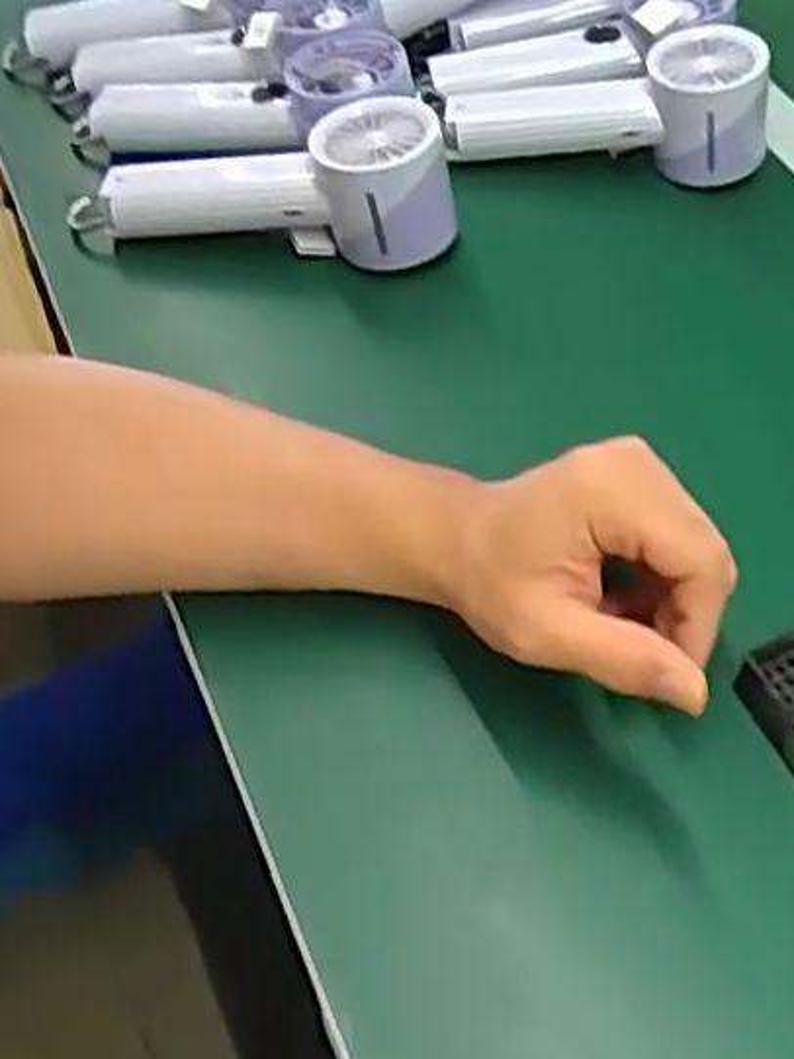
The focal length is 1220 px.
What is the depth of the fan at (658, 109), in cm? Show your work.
Endpoints: (441, 111), (767, 109)
Real size: about 17.7 cm
Size in the image = sqrt((767 - 441)^2 + (111 - 109)^2) = 326 px
Depth = focal length * real size / size in the image = 1220 * 17.7 / 326 = 66.2 cm
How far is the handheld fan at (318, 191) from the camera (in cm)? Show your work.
Endpoints: (69, 206), (455, 204)
Real size: about 19.5 cm
Size in the image = sqrt((455 - 69)^2 + (206 - 204)^2) = 386 px
Depth = focal length * real size / size in the image = 1220 * 19.5 / 386 = 61.6 cm
